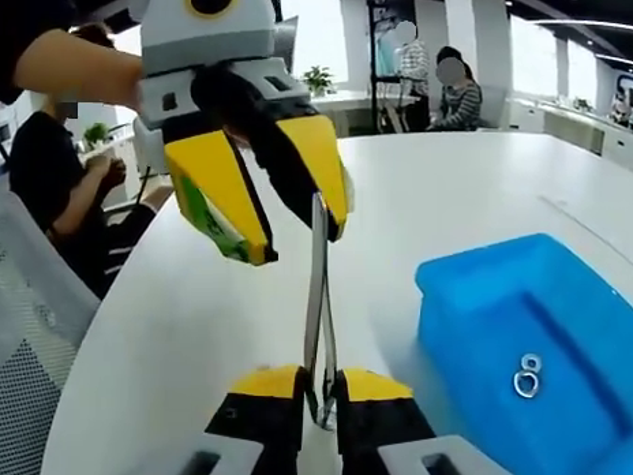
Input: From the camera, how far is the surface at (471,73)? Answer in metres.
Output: The depth is 1.653 m.
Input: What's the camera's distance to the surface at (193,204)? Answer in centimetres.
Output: Estimated at 8.3 cm.
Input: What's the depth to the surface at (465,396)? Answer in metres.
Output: 0.116 m, roughly.
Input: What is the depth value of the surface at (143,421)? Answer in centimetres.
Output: It's 12.8 cm away.
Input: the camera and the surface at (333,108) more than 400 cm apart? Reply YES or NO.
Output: NO
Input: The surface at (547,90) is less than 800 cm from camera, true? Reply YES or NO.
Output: YES
